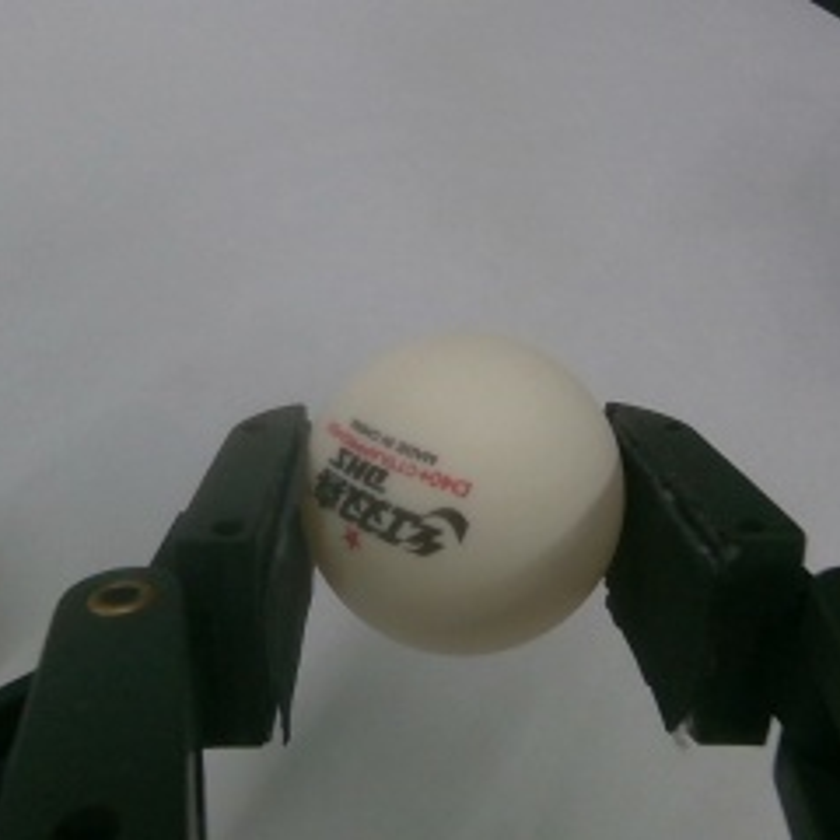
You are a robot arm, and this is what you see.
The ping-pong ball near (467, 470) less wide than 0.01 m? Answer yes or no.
No

